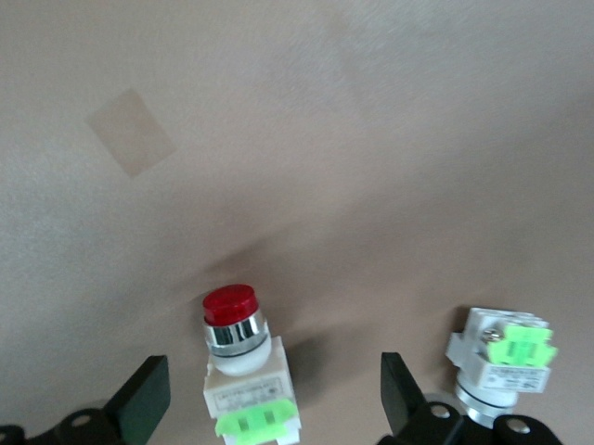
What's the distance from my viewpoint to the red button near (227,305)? Around 15.0 centimeters.
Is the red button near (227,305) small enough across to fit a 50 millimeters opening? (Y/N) Y.
